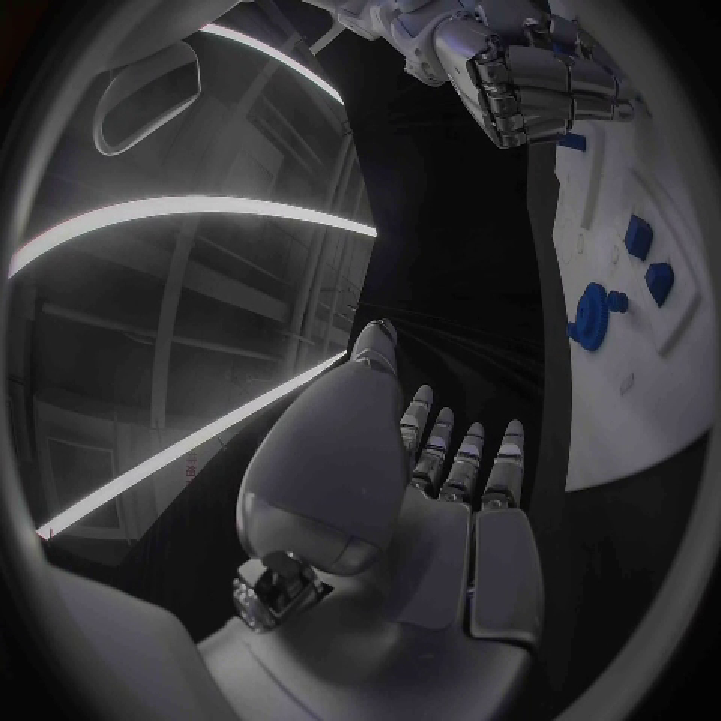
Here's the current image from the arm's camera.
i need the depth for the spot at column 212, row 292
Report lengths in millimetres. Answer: Around 1663 millimetres.
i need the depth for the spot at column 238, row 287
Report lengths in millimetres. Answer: Around 1863 millimetres.
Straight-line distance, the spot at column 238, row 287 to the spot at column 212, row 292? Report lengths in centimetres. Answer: Straight line: 27.9 centimetres.
